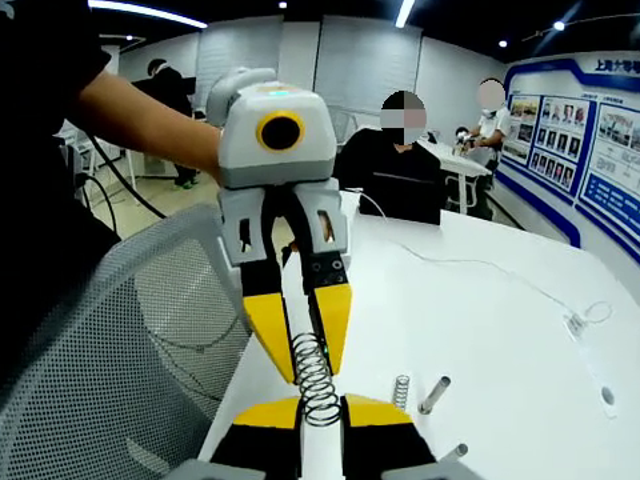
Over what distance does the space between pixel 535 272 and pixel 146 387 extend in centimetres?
80.7

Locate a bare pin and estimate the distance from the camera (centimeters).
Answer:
[434,398], 23.8 centimeters

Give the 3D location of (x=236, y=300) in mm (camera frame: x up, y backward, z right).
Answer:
(-84, -376, -117)

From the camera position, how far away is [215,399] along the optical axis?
0.290 metres

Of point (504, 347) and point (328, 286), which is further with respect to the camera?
point (504, 347)

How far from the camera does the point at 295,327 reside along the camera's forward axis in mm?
359

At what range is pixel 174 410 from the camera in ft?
0.769

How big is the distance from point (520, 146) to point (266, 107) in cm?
429.0

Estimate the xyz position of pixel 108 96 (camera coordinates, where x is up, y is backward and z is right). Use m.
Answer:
(0.185, -0.240, -0.258)

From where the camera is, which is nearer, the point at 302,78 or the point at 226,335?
the point at 226,335

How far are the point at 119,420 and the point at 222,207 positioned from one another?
0.730ft

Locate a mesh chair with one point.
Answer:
(118,375)

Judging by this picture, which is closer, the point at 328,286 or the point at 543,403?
the point at 328,286

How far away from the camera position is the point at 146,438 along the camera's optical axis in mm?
186

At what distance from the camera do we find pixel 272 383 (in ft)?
0.908

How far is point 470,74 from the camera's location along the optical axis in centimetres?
366.5

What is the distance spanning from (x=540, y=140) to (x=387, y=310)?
12.163 ft

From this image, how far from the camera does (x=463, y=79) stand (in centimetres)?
374.0

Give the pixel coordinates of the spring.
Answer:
(312, 383)

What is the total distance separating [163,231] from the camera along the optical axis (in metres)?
0.278
